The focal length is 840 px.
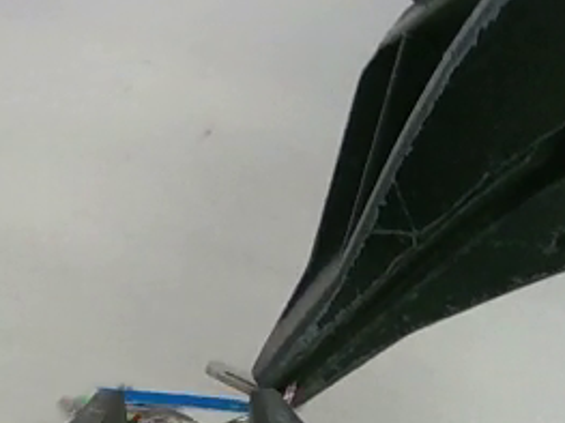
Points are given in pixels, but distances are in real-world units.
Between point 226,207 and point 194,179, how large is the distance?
2.2 cm

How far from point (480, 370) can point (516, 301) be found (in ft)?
0.149

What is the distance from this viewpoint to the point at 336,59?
19.06 inches

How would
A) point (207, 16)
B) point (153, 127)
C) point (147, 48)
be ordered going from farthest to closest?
point (207, 16)
point (147, 48)
point (153, 127)

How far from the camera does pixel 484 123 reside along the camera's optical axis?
0.126 meters

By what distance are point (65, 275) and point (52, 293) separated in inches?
0.42

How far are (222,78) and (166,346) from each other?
175 millimetres

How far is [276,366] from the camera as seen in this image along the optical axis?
17.4cm

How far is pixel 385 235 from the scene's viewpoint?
147 mm

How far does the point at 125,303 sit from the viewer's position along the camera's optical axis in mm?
343

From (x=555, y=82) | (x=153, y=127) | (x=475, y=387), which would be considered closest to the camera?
(x=555, y=82)

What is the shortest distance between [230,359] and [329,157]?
133 millimetres

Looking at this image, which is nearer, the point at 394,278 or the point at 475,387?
the point at 394,278

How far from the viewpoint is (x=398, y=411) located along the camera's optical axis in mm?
332

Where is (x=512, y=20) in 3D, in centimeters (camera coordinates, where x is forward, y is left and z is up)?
(11.0, -2.8, 2.3)

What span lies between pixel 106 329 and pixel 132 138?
0.115 m

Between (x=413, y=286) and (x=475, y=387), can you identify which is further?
(x=475, y=387)

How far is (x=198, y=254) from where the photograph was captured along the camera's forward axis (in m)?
0.369

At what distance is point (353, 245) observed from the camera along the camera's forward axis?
15.3cm

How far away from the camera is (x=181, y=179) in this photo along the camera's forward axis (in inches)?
15.69

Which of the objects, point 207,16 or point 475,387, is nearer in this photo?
point 475,387

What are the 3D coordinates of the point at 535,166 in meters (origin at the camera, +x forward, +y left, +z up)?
(0.130, -0.037, 0.006)

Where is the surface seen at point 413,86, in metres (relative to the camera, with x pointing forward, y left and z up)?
(0.169, -0.025, 0.024)
